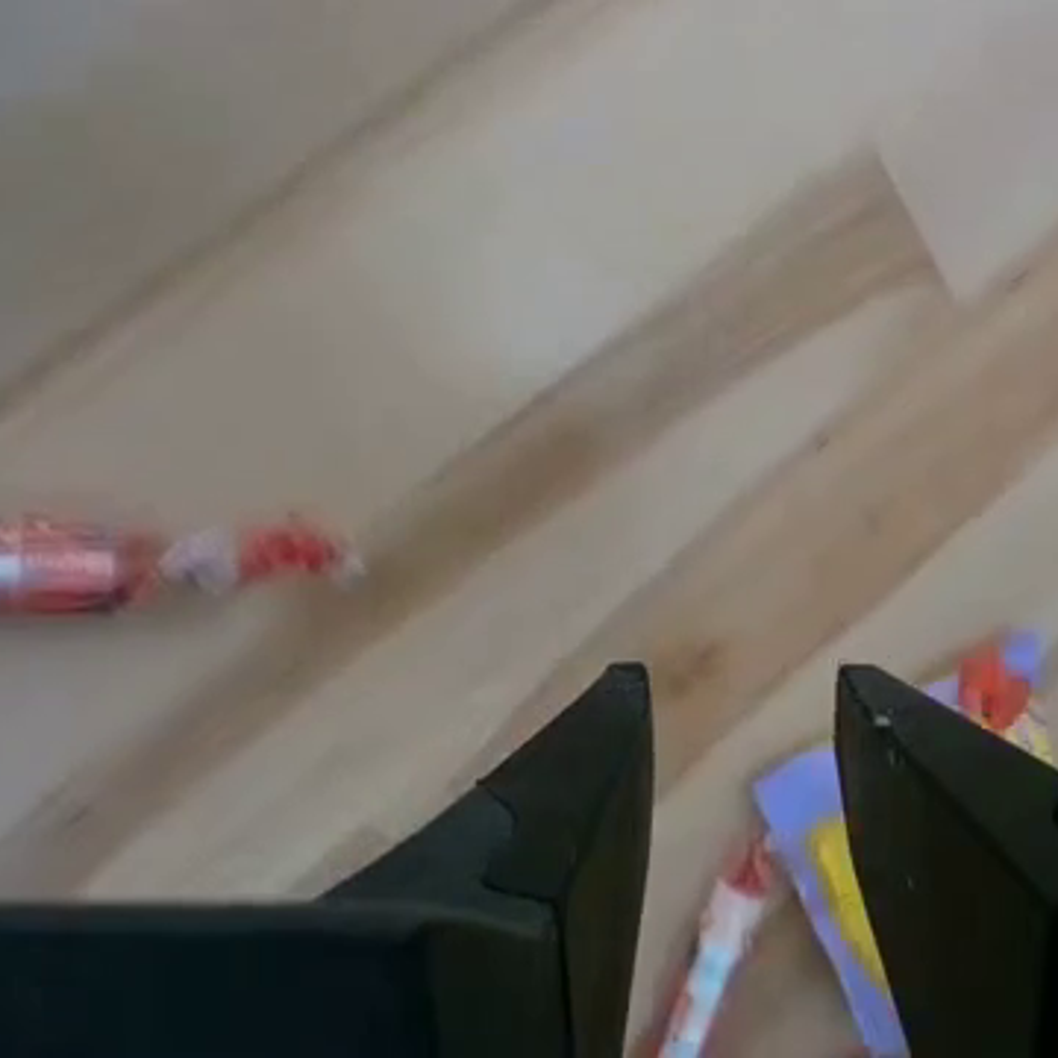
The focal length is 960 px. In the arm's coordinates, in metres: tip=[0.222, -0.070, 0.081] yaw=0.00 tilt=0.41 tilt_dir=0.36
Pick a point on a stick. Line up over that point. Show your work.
Stick: at (7, 565)
Spot straight below the gripper: (543, 547)
Offset right in the image: about -0.092 m
Offset up in the image: about 0.004 m
Image right, in the arm's axes = (cos(yaw), sin(yaw)) = (cos(0.00), sin(0.00)) = (1.000, 0.000)
Image up, in the arm's axes = (-sin(yaw), cos(yaw)) = (0.000, 1.000)
Move = offset right * image right + offset up * image up = -0.092 * (1.000, 0.000) + 0.004 * (0.000, 1.000) = (-0.092, 0.004) m
Goal = tip + move = (0.222, -0.070) + (-0.092, 0.004) = (0.130, -0.066) m
Length of the move = sqrt((-0.092)^2 + 0.004^2) = 0.092 m
Already lined up (within 0.02 m)? 0.092 >= 0.02, so no
